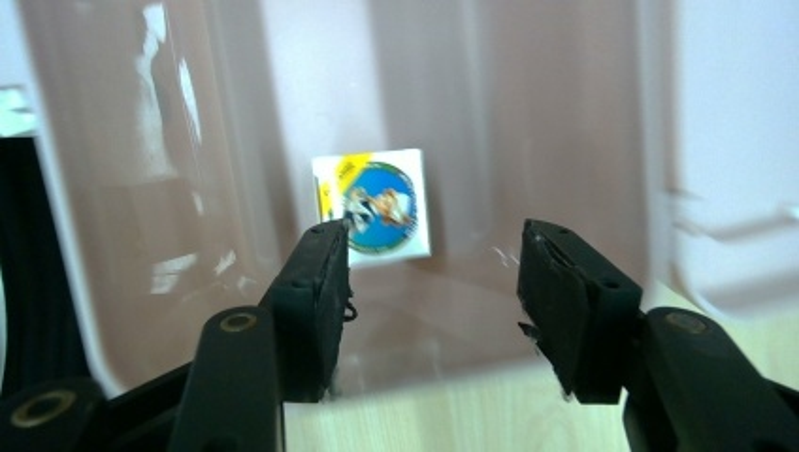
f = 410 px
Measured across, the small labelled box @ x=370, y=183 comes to 0.056 metres.
